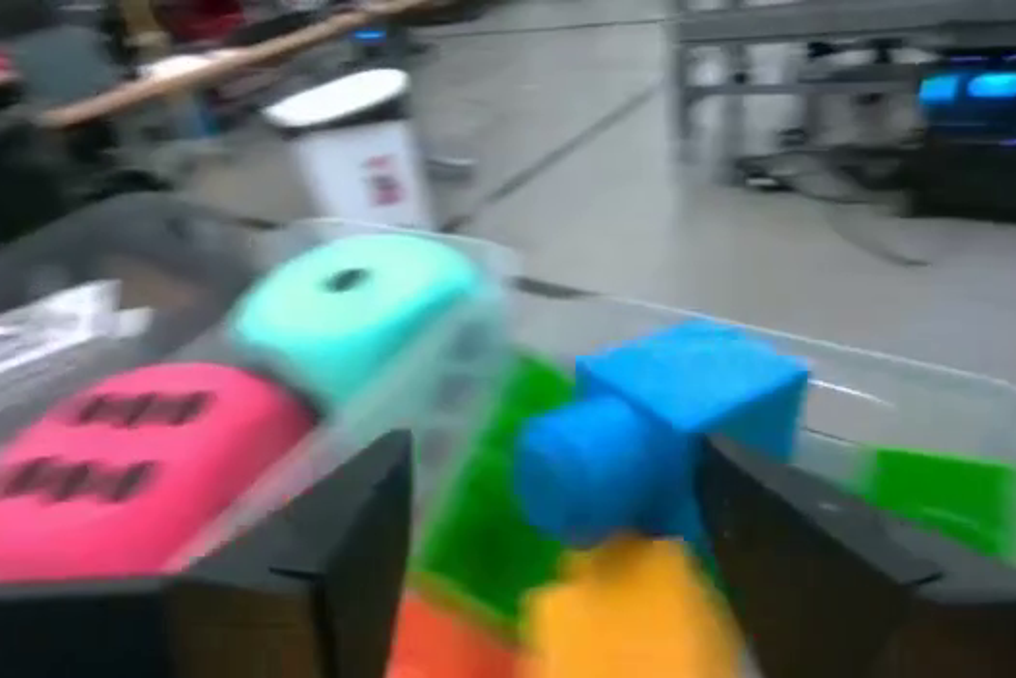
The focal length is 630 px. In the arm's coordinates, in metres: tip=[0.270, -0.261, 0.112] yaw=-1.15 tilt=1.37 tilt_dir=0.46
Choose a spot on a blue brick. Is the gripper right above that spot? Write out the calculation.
Blue brick: at (665, 429)
Spot straight below the gripper: (563, 466)
Error right in the image ≈ 0.018 m
Error up in the image ≈ 0.007 m
Image right, in the arm's axes = (cos(yaw), sin(yaw)) = (cos(-1.15), sin(-1.15)) = (0.408, -0.913)
Image up, in the arm's axes = (-sin(yaw), cos(yaw)) = (0.913, 0.408)
Move = error right × image right + error up × image up = 0.018 × (0.408, -0.913) + 0.007 × (0.913, 0.408) = (0.014, -0.014) m
New position = tip + move = (0.270, -0.261) + (0.014, -0.014) = (0.284, -0.275) m
Length of the move = √(0.014² + (-0.014)²) = 0.01980 m
Lined up (within 0.02 m)? 0.01980 < 0.02, so yes
